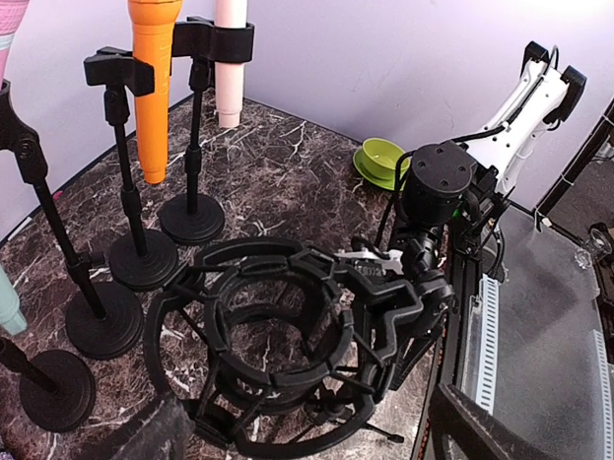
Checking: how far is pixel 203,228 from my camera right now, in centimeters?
51.9 cm
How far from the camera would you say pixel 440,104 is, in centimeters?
74.8 cm
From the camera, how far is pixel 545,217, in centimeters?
80.6 cm
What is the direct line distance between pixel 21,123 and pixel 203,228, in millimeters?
364 mm
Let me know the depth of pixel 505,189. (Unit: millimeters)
546 mm
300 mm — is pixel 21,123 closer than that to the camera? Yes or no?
yes
